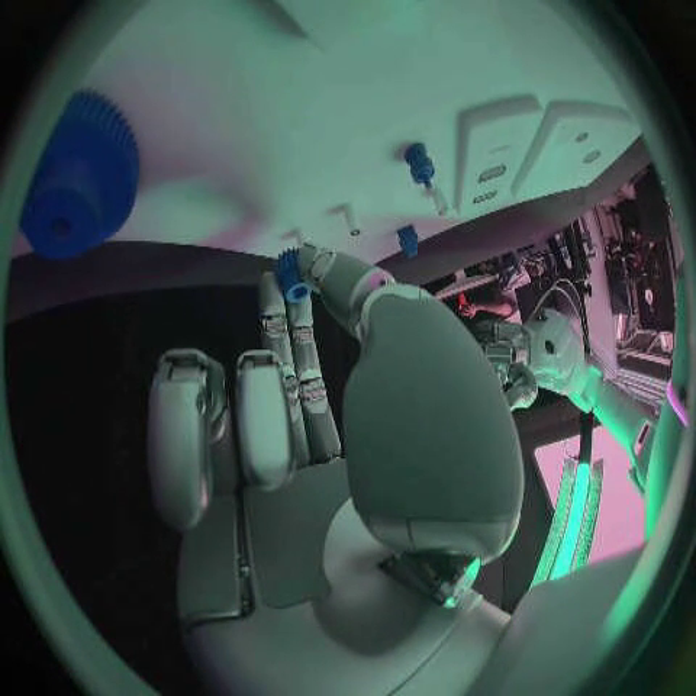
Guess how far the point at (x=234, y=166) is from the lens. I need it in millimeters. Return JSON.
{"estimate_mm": 65}
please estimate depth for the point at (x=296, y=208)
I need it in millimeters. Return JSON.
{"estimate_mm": 111}
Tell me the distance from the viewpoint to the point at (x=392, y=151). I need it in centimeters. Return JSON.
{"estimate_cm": 8.6}
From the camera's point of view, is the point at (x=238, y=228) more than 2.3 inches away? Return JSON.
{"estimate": true}
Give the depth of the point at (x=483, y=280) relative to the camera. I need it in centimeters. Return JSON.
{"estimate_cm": 116.9}
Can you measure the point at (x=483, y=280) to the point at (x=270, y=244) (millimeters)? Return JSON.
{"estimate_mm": 1532}
